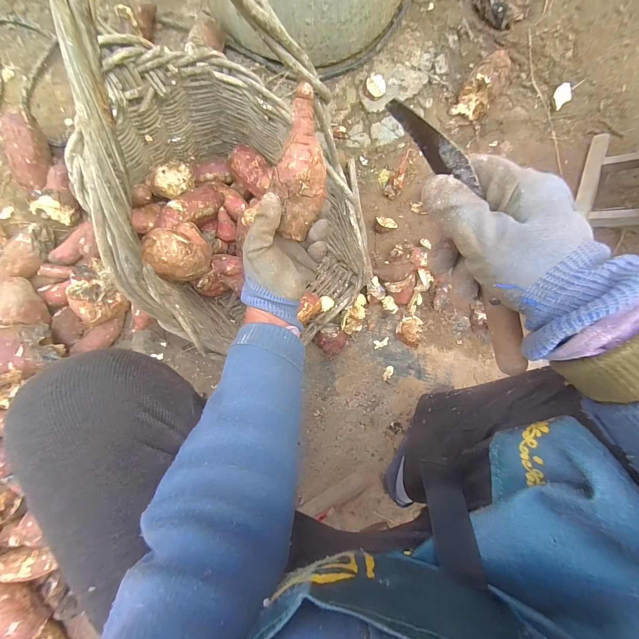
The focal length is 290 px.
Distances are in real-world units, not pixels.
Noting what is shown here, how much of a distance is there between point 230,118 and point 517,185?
0.523m

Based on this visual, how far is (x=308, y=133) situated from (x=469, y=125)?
0.602m

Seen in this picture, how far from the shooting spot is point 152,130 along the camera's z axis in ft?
1.582

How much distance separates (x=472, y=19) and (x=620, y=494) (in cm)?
99.6

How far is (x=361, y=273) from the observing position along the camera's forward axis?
567mm

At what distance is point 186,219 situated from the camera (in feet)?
1.751

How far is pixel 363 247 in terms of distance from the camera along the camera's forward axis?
1.747ft

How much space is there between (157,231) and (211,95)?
0.235 metres

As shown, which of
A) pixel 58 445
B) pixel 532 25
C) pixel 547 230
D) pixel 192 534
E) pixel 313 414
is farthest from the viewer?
pixel 532 25

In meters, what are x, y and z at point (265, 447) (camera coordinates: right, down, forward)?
(-0.046, 0.110, 0.251)

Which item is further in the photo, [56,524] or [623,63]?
[623,63]

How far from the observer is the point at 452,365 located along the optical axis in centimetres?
63.4

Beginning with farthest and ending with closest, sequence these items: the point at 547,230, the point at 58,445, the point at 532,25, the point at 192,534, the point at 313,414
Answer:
the point at 532,25, the point at 313,414, the point at 58,445, the point at 192,534, the point at 547,230

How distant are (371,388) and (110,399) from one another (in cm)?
48.8

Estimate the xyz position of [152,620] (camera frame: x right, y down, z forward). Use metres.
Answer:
(-0.083, 0.151, 0.146)

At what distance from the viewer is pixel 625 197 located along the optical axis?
662mm

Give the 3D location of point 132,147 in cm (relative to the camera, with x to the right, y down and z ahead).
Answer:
(-29.9, -27.4, 47.9)

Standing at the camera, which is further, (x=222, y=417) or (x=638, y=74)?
(x=638, y=74)

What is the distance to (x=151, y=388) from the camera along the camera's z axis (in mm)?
262

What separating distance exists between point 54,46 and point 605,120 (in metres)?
1.306

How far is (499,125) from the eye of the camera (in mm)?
708

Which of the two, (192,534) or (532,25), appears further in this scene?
(532,25)

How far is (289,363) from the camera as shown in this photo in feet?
1.015
